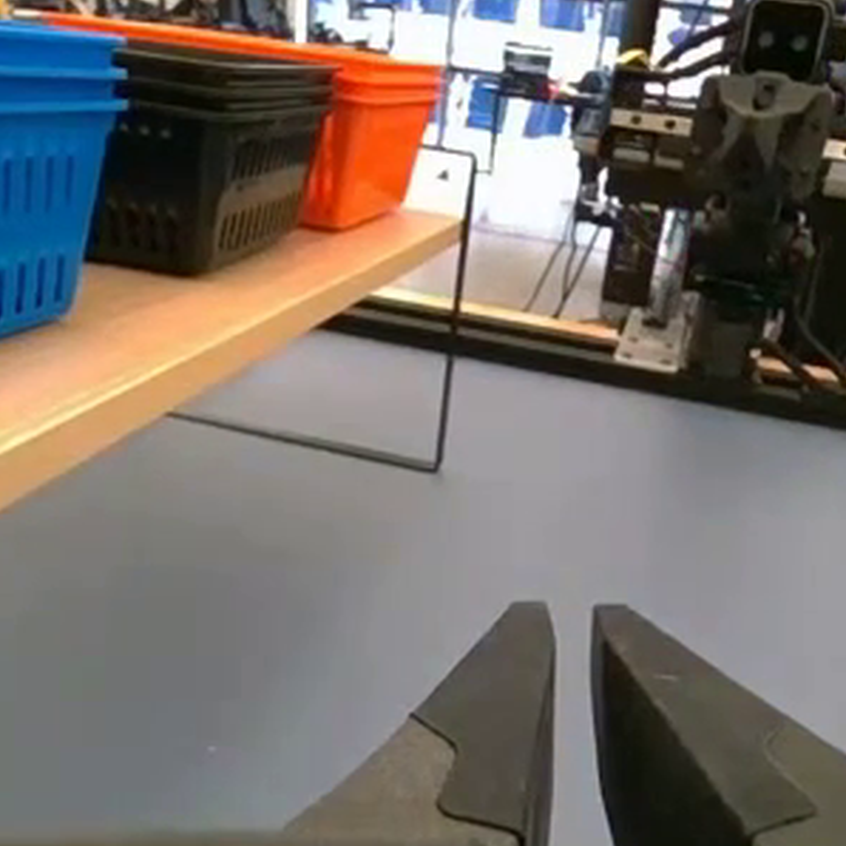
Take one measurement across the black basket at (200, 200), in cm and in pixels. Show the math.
Real size: about 5.2 cm
Edges: (207, 271), (209, 112)
Apparent size = sqrt((209 - 207)^2 + (271 - 112)^2) = 159 px
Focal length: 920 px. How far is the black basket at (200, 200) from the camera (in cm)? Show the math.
Depth = focal length * real size / apparent size = 920 * 5.2 / 159 = 30.1 cm
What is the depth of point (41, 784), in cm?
29.5
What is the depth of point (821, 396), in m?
0.721
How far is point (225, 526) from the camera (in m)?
0.466
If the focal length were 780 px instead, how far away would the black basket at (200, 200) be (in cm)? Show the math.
Depth = focal length * real size / apparent size = 780 * 5.2 / 159 = 25.5 cm
